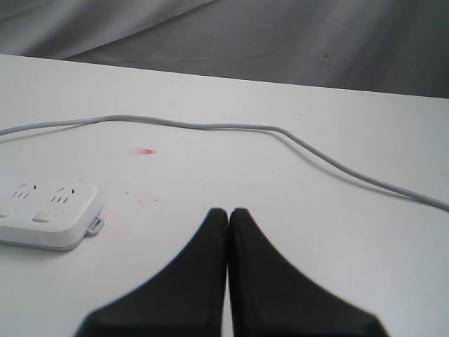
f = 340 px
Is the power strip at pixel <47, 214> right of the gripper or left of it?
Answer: left
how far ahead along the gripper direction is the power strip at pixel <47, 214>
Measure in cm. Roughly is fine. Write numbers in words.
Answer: nineteen centimetres
